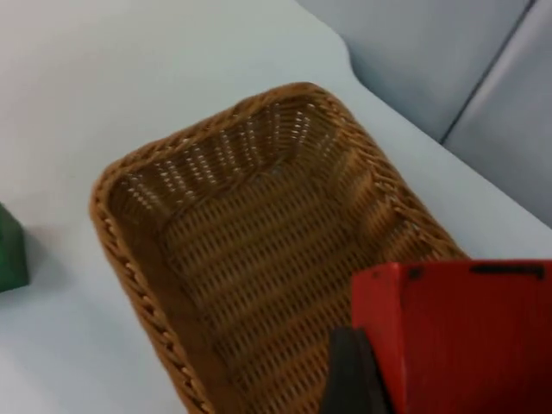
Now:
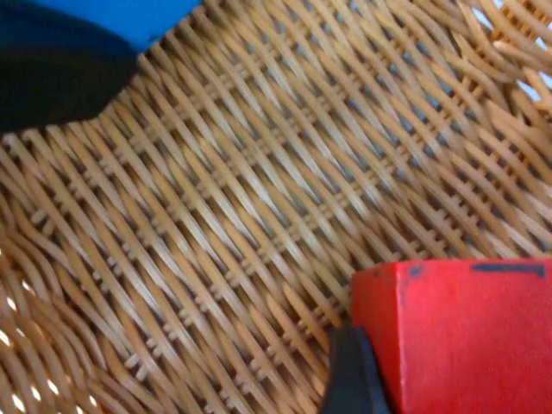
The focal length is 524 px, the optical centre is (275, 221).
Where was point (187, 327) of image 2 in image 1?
[262, 366]
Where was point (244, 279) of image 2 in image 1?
[285, 350]
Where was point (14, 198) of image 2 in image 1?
[198, 307]
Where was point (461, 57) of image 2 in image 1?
hidden
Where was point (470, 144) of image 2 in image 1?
hidden
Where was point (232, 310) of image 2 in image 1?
[280, 361]
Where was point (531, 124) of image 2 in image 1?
hidden
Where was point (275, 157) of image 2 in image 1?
[302, 302]
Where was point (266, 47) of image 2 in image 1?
[302, 258]
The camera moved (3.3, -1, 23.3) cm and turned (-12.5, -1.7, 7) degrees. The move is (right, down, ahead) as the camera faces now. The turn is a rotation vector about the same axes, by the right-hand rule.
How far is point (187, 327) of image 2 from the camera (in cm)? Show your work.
Match in image 1: (262, 366)
Lens distortion: small
Without the rotation = (262, 366) rotated by (12.5, 1.7, -7) degrees = (288, 248)
Shift in x = 288 − 187 = 101 px
Pixels from centre = 288 − 275 = 13 px
Depth = (focal length × move right − pixels from centre × move ahead) / shift = (524 × 3.3 − 13 × 23.3) / 101 = (1729.2 − 302.9) / 101 = 1426.3 / 101 = 14.1 cm
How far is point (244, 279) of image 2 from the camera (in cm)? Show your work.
Match in image 1: (285, 350)
Lens distortion: small
Without the rotation = (285, 350) rotated by (12.5, 1.7, -7) degrees = (308, 230)
Shift in x = 308 − 244 = 64 px
Pixels from centre = 308 − 275 = 33 px
Depth = (focal length × move right − pixels from centre × move ahead) / shift = (524 × 3.3 − 33 × 23.3) / 64 = (1729.2 − 768.9) / 64 = 960.3 / 64 = 15.0 cm
